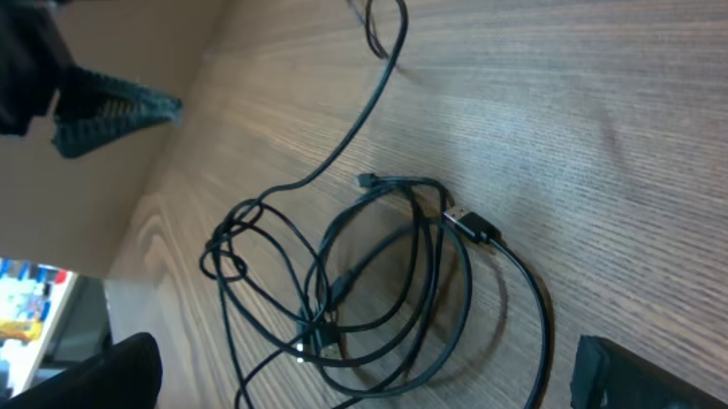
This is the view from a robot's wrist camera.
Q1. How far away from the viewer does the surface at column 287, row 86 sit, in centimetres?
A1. Around 51.6 centimetres

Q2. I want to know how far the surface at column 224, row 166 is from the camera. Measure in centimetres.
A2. Around 58.7 centimetres

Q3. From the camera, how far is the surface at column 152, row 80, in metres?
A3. Around 0.841 metres

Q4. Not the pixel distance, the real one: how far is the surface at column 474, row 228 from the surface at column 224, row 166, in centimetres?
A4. Around 42.9 centimetres

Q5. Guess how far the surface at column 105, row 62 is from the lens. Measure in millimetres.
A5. Around 792 millimetres

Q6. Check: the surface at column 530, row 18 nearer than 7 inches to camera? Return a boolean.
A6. False

